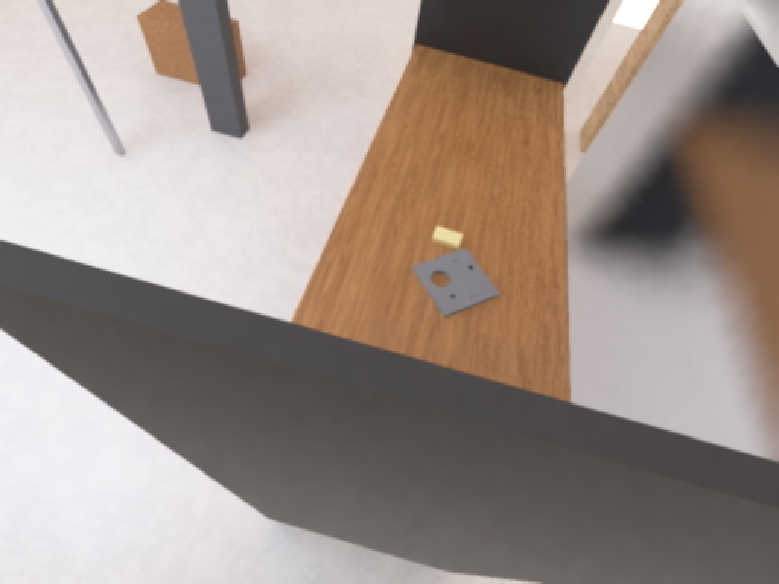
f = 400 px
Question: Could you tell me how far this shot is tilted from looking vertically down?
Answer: Approx. 34°

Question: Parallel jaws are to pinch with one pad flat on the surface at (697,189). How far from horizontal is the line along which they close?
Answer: Approx. 0°

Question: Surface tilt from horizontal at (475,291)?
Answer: Approx. 0°

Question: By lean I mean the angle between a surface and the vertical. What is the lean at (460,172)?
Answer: Approx. 90°

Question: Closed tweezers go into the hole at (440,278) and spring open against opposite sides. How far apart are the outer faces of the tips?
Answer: Approx. 1.9 inches

